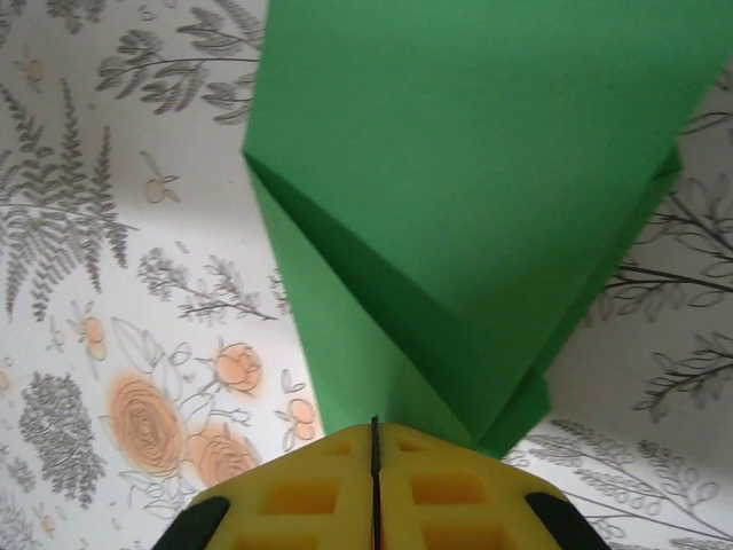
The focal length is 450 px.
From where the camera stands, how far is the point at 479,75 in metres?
0.083

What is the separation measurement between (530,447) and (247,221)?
9.9 centimetres

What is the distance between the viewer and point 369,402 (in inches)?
3.76

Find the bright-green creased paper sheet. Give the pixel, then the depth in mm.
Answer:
[481,171], 85 mm

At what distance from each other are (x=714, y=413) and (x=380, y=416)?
0.069 meters

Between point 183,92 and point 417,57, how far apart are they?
83mm

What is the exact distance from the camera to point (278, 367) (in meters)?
0.138

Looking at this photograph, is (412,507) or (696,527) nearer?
(412,507)

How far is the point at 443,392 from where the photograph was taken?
0.091 m

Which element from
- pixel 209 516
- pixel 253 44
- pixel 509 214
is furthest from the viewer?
pixel 253 44

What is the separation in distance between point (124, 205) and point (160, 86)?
0.144ft

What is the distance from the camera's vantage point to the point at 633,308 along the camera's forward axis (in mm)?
95

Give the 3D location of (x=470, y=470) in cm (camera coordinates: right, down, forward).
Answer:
(1.6, 3.1, 7.0)

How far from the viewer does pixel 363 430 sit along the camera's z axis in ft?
0.277

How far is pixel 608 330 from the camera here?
3.84 inches

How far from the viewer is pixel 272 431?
0.144 metres

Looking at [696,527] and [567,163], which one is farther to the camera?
[696,527]

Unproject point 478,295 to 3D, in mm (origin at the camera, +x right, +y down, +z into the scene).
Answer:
(22, 4, 89)
